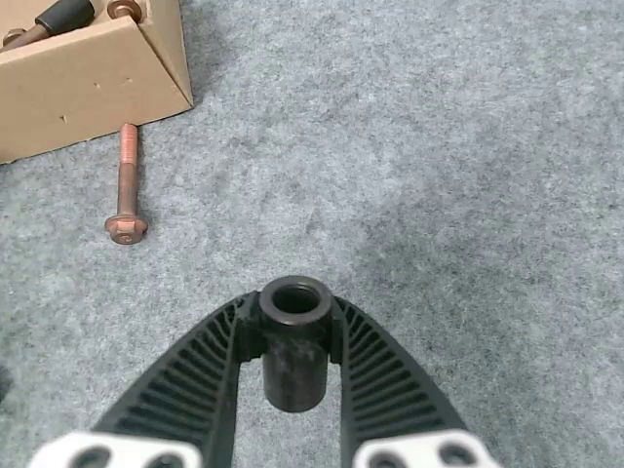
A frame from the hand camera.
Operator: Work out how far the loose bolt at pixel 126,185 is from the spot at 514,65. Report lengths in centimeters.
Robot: ~22.5cm
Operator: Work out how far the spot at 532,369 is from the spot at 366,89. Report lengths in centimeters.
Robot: ~16.9cm
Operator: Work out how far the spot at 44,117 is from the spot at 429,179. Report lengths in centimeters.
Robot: ~21.2cm
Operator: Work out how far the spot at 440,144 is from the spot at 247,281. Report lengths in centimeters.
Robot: ~12.5cm
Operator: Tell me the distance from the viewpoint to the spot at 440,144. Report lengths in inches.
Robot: Around 9.3in.
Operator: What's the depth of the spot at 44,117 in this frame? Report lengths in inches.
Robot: That's 9.5in.
